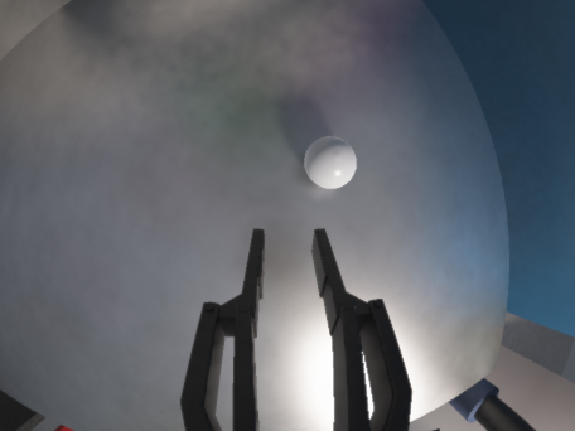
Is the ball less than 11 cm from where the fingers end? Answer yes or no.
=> Yes.
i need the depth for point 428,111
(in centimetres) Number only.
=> 23.6
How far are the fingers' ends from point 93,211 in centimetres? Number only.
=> 24.0
